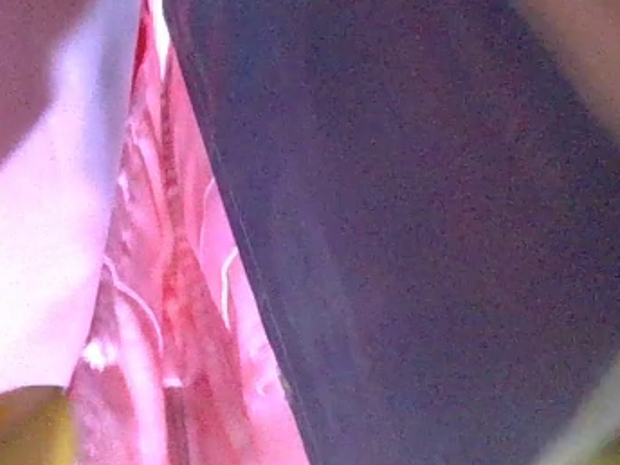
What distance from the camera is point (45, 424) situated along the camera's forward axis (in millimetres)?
87

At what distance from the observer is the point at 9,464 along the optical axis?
78 millimetres

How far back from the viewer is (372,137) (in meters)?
0.098

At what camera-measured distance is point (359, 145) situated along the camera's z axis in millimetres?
101

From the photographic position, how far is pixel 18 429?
0.080 metres

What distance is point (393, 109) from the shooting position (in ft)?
0.303
